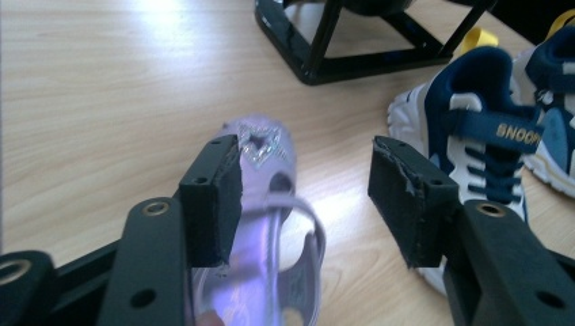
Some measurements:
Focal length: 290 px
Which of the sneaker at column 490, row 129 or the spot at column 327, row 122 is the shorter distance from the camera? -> The sneaker at column 490, row 129
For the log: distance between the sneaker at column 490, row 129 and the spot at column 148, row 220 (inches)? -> About 8.5 inches
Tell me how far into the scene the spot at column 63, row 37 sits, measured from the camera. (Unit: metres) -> About 0.276 metres
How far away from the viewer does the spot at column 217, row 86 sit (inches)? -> About 11.3 inches
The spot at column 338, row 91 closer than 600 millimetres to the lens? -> Yep
